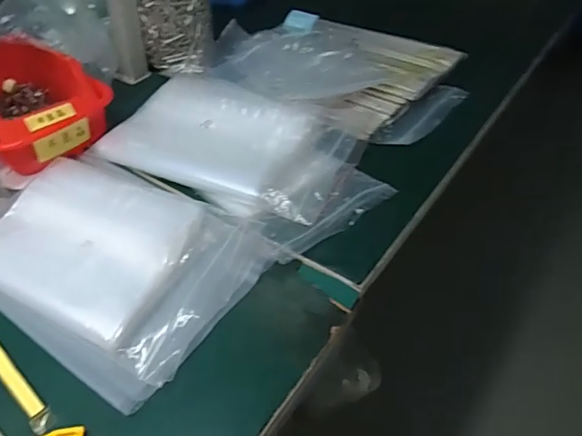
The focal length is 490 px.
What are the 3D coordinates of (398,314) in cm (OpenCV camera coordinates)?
(21.7, 20.1, 106.5)

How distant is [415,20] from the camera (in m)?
1.266

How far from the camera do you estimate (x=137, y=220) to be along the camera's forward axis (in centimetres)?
43.4

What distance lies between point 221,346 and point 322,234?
0.144 metres

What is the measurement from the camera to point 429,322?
3.301ft

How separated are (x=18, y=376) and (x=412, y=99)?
52.8 centimetres

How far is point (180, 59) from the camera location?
684 mm

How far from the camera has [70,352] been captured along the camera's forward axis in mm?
361

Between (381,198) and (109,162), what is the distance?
295 mm

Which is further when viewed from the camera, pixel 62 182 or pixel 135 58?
pixel 135 58

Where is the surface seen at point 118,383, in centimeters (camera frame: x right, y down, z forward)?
(-12.6, 12.1, 34.7)

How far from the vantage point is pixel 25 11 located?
0.587 metres

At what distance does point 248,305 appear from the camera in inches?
16.21

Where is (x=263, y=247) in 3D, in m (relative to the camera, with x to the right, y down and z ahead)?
(-0.025, 0.026, 0.440)

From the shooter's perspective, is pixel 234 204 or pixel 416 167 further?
pixel 416 167

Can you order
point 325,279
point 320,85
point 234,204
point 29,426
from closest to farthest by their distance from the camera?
1. point 29,426
2. point 325,279
3. point 234,204
4. point 320,85

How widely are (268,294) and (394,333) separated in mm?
675

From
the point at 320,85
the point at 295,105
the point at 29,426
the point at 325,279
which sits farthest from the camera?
the point at 320,85

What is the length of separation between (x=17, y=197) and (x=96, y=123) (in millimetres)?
132

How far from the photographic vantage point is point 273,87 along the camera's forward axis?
2.201 ft

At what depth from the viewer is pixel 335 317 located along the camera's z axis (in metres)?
0.415
